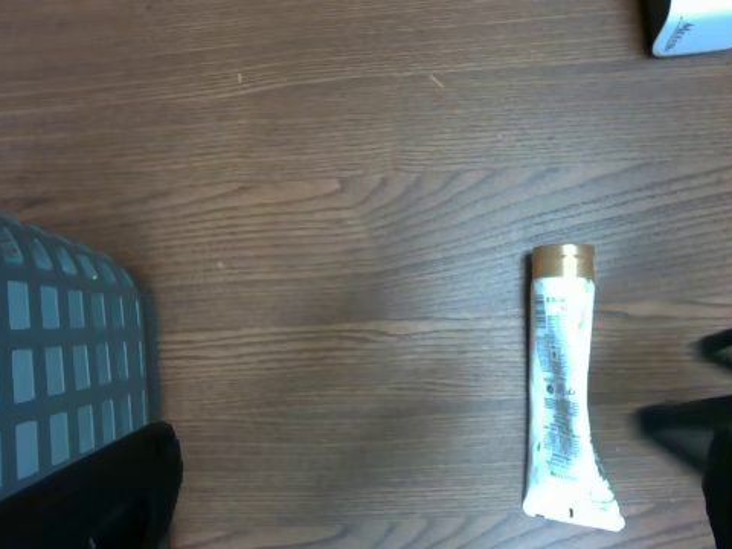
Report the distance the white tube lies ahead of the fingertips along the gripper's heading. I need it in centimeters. 18.4
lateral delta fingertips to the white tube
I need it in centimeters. right: 10.0
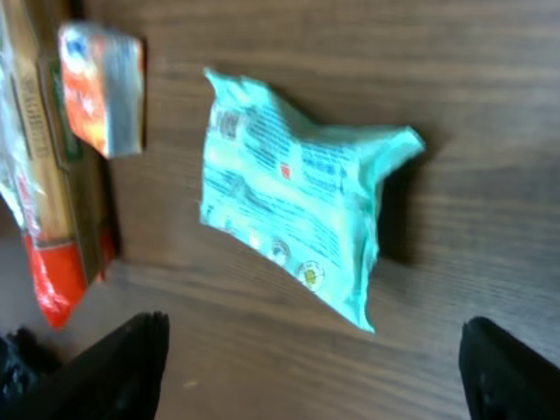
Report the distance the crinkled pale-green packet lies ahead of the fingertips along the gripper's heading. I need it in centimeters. 8.9
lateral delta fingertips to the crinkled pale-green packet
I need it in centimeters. left: 0.7
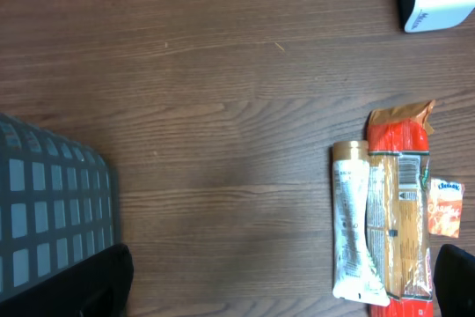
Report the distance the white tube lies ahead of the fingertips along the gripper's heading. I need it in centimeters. 18.3
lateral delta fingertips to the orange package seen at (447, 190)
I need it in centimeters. right: 22.5
